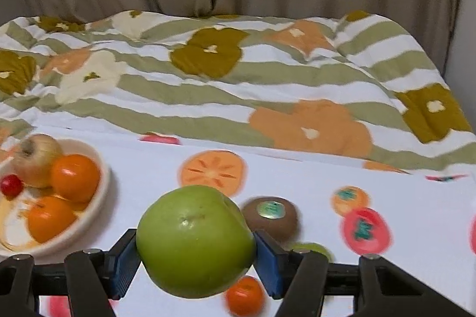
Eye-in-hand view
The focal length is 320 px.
Does nudging the green apple on its right side, as the camera sees it, move it closer or farther, relative to the kiwi?
(A) farther (B) closer
(A) farther
If a radar at the camera scanned the scene, which of the kiwi or the green apple would give the shorter echo delay?
(A) the green apple (B) the kiwi
(A) the green apple
With y growing downward, would a filter keeping objects whose y is smaller than the y of the kiwi keep the small tangerine near (245, 296)?
(A) yes (B) no
(B) no
If a robot sorting these two by position mixed up its rule and ordered them right-to-left instead of left-to-right, which comes first, the green apple or the kiwi?
(A) the kiwi (B) the green apple
(A) the kiwi
If the kiwi were moved to exactly where the green apple is, would it look smaller in the photo?
(A) no (B) yes
(A) no
